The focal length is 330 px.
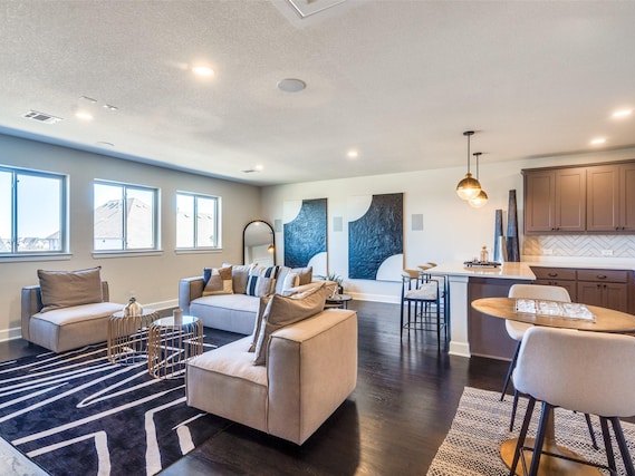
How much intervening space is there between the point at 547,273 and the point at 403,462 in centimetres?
404

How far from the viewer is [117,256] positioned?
533 centimetres

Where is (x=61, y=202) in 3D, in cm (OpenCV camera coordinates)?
(-373, -52, 479)

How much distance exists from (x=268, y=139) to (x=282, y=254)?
4.10m

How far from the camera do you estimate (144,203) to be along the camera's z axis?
5891mm

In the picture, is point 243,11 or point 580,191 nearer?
point 243,11

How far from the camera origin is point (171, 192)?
6.20 meters

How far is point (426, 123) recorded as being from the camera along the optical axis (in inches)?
145

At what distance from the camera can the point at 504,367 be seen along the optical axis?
10.8 ft

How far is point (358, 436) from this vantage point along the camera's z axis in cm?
215

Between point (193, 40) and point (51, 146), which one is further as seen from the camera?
point (51, 146)

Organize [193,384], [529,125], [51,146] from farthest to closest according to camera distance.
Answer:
[51,146] > [529,125] > [193,384]

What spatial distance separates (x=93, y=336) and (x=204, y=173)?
3719 mm

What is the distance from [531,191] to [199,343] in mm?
5287

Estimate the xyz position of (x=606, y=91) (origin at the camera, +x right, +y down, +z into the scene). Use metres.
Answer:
(2.57, -1.30, 2.87)

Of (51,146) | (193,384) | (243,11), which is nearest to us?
(243,11)

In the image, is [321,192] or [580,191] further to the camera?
[321,192]

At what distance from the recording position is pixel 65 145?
468cm

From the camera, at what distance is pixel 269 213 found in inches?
322

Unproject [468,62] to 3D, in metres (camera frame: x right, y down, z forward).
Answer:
(1.12, -1.30, 2.40)

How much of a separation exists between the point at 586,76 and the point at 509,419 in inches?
107

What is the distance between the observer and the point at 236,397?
2.13 metres

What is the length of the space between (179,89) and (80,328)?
291cm
